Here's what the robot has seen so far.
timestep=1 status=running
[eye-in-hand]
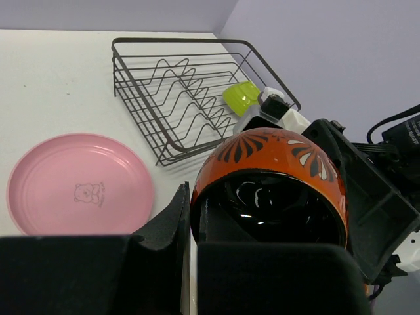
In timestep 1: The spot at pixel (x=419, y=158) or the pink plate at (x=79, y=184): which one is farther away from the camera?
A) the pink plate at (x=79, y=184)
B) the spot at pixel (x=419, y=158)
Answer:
A
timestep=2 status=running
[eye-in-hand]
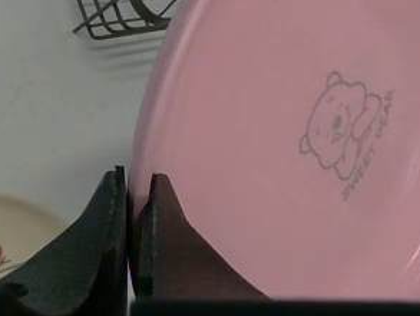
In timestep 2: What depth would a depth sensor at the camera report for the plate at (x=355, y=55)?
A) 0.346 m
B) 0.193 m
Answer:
B
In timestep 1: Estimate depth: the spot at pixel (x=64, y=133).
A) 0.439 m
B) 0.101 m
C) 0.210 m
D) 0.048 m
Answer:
A
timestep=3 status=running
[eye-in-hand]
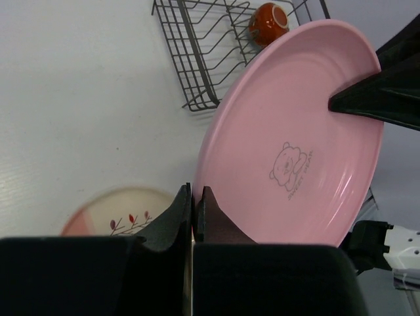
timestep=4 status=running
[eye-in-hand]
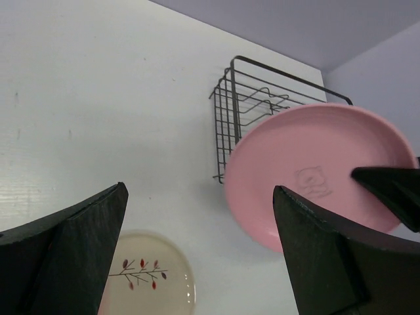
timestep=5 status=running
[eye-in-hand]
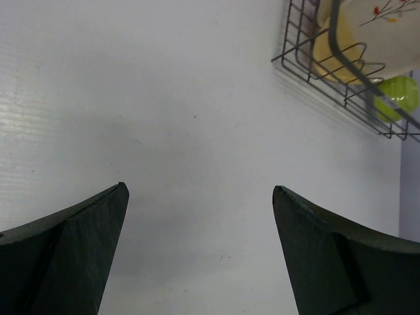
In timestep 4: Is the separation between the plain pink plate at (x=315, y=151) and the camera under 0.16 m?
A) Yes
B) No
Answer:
B
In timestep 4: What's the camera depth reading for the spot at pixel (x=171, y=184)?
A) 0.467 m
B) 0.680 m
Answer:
A
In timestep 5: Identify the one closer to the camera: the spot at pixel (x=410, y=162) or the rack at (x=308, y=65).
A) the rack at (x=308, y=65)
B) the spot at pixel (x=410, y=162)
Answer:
A
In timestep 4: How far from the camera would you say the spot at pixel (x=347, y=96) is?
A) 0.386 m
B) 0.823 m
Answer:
B
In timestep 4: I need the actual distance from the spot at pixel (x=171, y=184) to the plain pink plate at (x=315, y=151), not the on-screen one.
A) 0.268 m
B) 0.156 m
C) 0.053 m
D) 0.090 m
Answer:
A
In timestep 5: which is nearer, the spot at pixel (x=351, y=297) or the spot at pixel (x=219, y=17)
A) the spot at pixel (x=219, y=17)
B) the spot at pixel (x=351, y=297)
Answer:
B
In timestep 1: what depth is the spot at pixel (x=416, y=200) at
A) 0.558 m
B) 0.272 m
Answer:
B
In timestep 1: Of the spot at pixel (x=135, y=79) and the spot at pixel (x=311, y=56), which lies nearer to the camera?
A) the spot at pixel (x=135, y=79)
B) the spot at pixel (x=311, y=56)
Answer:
A
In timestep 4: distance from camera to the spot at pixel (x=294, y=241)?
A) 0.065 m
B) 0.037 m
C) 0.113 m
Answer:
C
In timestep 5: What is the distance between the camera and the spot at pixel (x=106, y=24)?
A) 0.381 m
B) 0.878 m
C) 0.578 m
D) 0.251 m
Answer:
D
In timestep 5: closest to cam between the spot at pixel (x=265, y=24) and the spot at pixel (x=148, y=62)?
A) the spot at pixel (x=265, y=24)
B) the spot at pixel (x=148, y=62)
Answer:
B
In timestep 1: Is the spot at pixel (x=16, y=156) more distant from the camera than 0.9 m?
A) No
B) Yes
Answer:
A
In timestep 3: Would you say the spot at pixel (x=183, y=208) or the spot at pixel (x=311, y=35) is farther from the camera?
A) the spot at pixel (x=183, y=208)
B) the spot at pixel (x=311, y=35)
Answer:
B
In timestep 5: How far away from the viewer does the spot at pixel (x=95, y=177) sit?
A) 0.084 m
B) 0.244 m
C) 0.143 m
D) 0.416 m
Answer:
B
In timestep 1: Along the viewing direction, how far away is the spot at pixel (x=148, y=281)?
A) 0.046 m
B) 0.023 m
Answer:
A
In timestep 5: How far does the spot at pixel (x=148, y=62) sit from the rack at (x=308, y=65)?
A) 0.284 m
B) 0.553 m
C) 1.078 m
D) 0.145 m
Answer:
A
